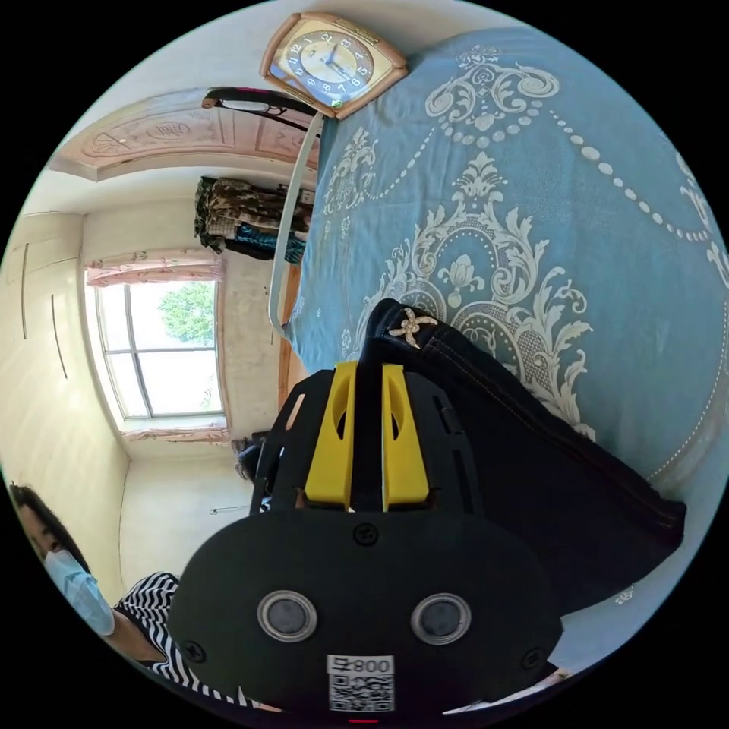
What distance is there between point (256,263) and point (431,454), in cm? 267.8
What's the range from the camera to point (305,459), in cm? 6.8
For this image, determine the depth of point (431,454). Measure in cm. 7.1
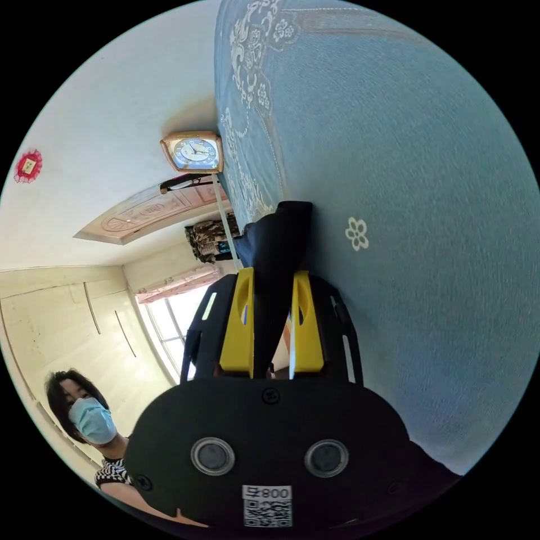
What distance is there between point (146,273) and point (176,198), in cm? 216.6
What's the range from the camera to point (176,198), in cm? 132.9
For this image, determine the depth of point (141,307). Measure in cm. 275.9
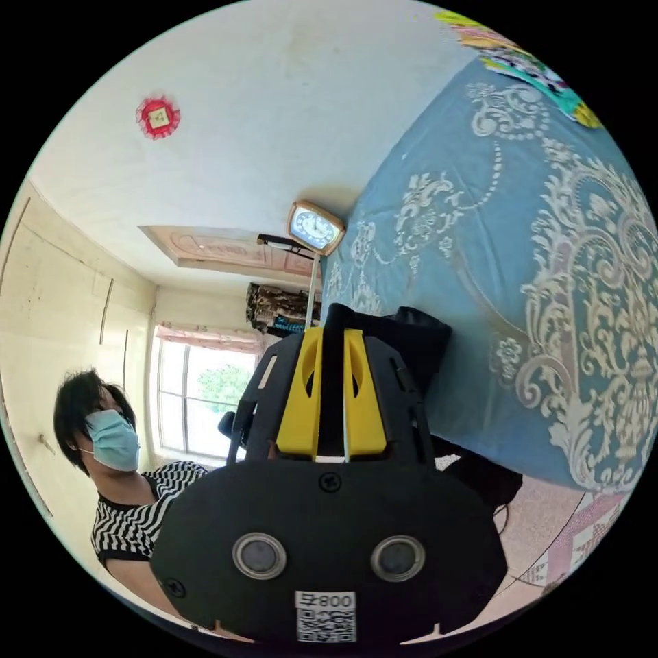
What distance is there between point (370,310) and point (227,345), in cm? 288.7
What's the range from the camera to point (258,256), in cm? 176.3
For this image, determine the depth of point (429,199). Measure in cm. 37.6
